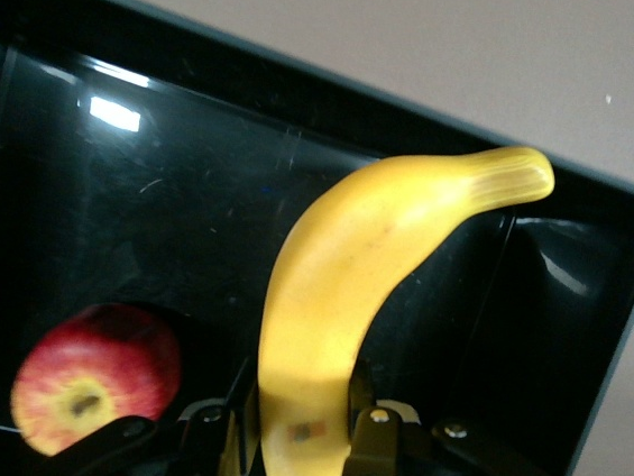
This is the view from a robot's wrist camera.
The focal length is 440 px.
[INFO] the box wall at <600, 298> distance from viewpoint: 0.19 meters
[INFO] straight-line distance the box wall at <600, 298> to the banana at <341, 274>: 0.14 meters
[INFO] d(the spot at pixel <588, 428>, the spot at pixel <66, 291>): 0.27 meters
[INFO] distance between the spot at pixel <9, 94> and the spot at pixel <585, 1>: 0.33 meters
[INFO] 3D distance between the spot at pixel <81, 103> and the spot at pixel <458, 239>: 0.23 meters
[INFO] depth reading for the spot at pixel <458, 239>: 0.27 meters
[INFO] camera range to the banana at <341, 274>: 0.13 meters
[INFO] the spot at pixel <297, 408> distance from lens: 0.13 meters
